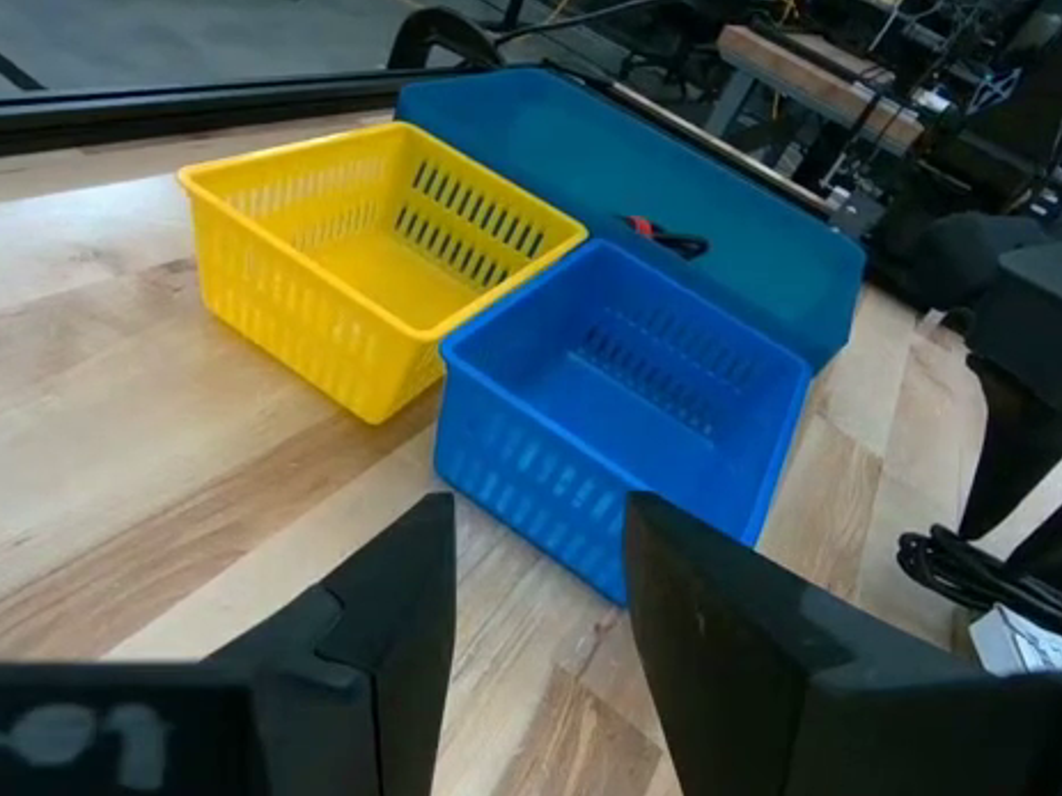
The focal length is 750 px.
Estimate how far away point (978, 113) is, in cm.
56.5
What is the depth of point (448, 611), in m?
0.092
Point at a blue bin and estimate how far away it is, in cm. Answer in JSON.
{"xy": [620, 393], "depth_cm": 35.6}
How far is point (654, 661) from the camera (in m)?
0.095
